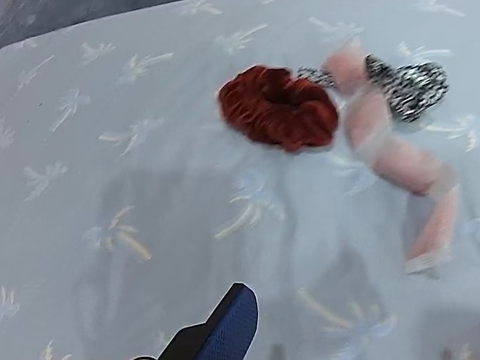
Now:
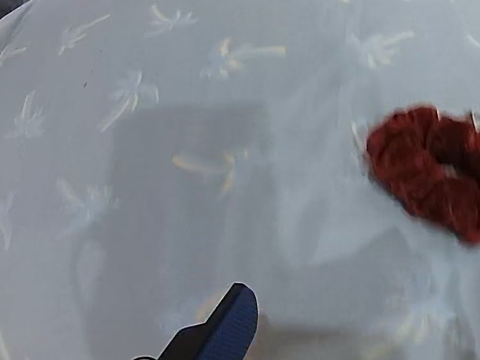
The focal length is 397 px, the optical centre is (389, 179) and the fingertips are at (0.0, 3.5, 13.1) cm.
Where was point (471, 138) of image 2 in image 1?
[288, 80]
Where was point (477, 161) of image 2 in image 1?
[292, 94]
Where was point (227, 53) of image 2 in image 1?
[134, 65]
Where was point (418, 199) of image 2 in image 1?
[249, 126]
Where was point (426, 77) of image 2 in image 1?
[272, 52]
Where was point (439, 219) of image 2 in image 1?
[267, 138]
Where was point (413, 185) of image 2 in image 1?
[244, 117]
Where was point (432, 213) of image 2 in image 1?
[262, 135]
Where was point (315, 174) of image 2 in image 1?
[187, 127]
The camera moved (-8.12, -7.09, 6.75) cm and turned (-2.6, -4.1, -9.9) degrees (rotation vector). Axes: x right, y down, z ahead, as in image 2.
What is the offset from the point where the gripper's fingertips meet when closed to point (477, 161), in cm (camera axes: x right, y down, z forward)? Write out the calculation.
Match in image 1: (292, 94)
Lens distortion: small
With the camera's turn undone = (292, 94) rotated by (2.6, 4.1, 9.9) degrees = (338, 63)
Parallax in x = 338 - 477 = -139 px
Pixels from centre = 338 - 389 = -51 px
Depth = (focal length * move right - pixels from centre * move ahead) / parallax = (397 * (-8.12) - (-51) * 6.75) / (-139) = (-3223.64 - (-344.25)) / (-139) = -2879.39 / (-139) = 20.7 cm
Right of the camera = (x - centre x) * depth / focal length = (477 - 389) * 20.7 / 397 = 4.6 cm
Down from the camera = (y - centre y) * depth / focal length = (161 - 179) * 20.7 / 397 = -0.9 cm
Offset = (right, down, depth) - fingertips = (4.6, -0.9, 20.7) - (0.0, 3.5, 13.1) = (4.6, -4.4, 7.6) cm
Is that point where the fingertips would close? no
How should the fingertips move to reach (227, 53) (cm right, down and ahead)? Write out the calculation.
Match in image 1: (134, 65)
Lens distortion: too large to triangulate
Estimated depth ~ 23.8 cm
Right of the camera ~ -10.7 cm
Down from the camera ~ -8.3 cm
Offset = (right, down, depth) - fingertips = (-10.7, -8.3, 23.8) - (0.0, 3.5, 13.1) = (-10.7, -11.8, 10.7) cm
Is that point where the fingertips would close? no
